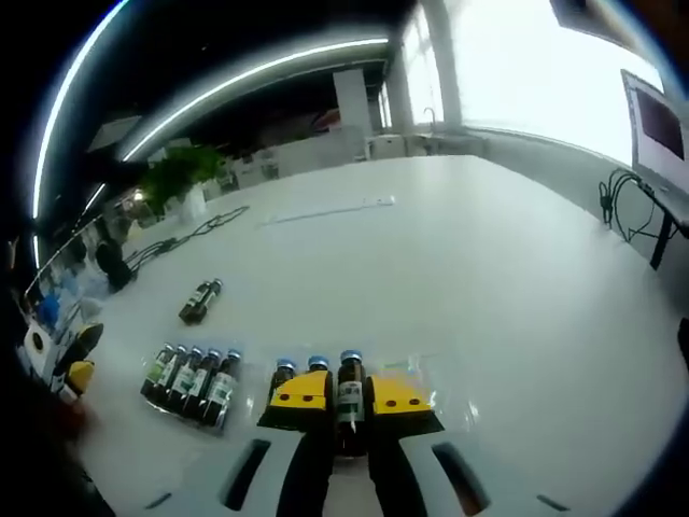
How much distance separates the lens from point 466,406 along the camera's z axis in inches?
4.44

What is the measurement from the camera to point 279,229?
40.6 centimetres

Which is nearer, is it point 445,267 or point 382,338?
point 382,338

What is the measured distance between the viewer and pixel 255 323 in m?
0.209

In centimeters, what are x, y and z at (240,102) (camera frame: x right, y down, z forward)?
(-257.3, -358.7, 360.3)

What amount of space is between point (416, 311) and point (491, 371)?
85 mm

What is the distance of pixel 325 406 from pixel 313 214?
400 millimetres

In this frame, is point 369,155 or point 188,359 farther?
point 369,155

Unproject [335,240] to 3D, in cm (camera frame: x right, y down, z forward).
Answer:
(-3.1, -3.5, 32.9)

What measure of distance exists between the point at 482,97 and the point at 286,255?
1610 mm

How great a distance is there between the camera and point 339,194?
0.535m

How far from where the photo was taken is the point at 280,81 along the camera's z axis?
10.983 feet

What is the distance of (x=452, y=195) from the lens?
0.421 meters

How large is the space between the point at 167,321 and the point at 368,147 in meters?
2.917

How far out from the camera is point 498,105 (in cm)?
89.9

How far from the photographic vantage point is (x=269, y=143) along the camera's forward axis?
4.260m

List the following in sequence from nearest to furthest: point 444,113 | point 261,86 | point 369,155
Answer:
point 444,113 → point 369,155 → point 261,86
